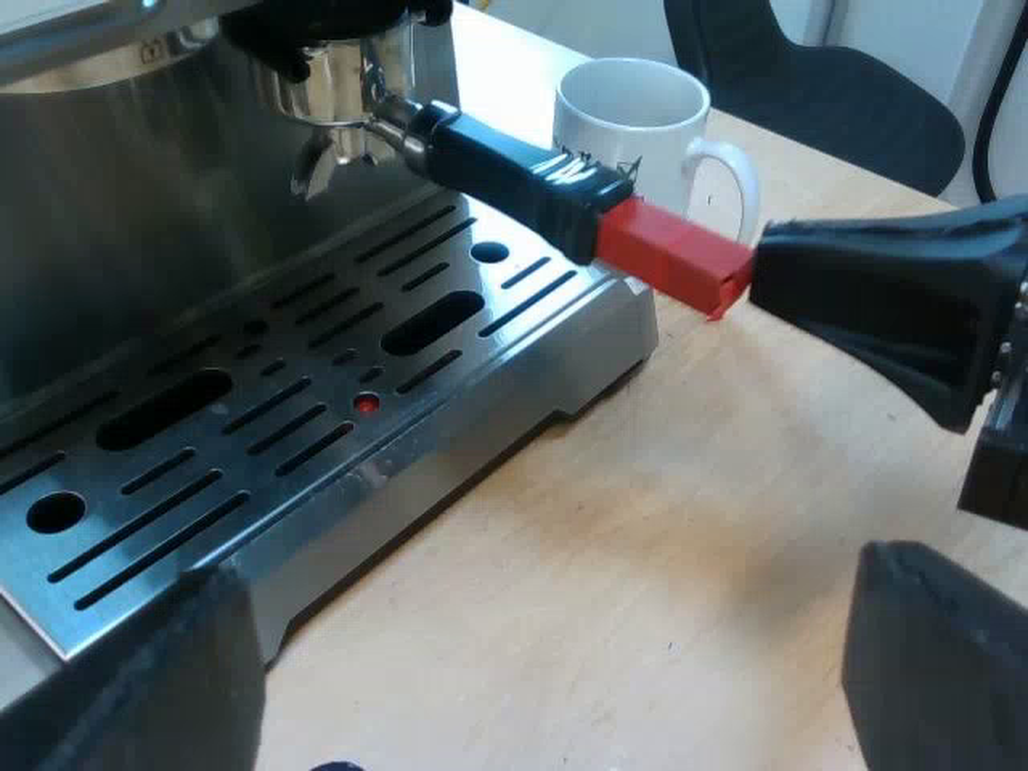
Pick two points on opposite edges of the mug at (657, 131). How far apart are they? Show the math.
True size ≈ 11.6 cm
Edge pixels: (561, 84), (757, 181)
Size in pixels = sqrt((757 - 561)^2 + (181 - 84)^2) = 219 px
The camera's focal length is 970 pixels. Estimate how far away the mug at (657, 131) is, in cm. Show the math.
Distance from the camera = focal length * true size / size in pixels = 970 * 11.6 / 219 = 51.4 cm
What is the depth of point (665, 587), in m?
0.399
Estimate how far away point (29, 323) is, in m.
0.361
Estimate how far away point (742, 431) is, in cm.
46.8
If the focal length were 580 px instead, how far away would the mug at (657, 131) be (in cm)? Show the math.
Distance from the camera = focal length * true size / size in pixels = 580 * 11.6 / 219 = 30.7 cm
